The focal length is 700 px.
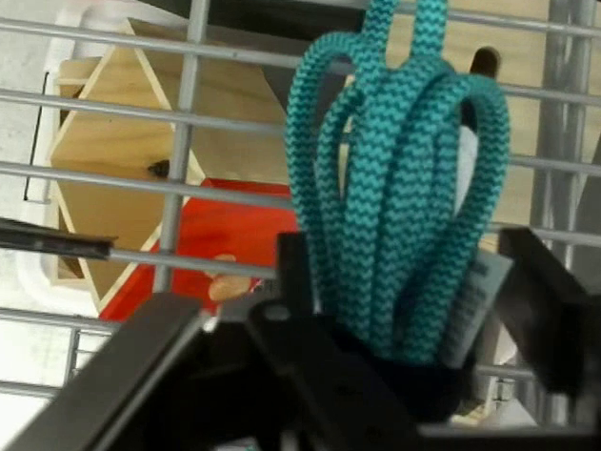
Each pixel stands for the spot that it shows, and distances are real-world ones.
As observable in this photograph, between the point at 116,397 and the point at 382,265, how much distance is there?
0.205ft

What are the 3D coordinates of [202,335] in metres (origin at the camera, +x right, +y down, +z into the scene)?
(-0.017, 0.019, 0.123)

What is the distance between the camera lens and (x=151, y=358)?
0.114 m

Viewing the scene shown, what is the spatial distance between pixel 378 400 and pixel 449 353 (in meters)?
0.059

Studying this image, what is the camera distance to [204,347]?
0.122 metres

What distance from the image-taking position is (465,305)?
0.151 meters

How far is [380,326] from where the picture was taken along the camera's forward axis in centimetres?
14.6

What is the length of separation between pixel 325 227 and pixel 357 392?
6.0cm

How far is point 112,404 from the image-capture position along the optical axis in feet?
0.334

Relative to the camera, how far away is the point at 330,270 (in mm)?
153

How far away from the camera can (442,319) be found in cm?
14.8

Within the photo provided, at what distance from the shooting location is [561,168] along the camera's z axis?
0.763 ft

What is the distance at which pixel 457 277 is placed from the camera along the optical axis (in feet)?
0.486

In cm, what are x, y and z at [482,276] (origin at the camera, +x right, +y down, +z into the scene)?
(3.9, 1.1, 15.1)

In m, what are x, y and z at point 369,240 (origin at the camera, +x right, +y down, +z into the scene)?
(0.014, 0.003, 0.143)
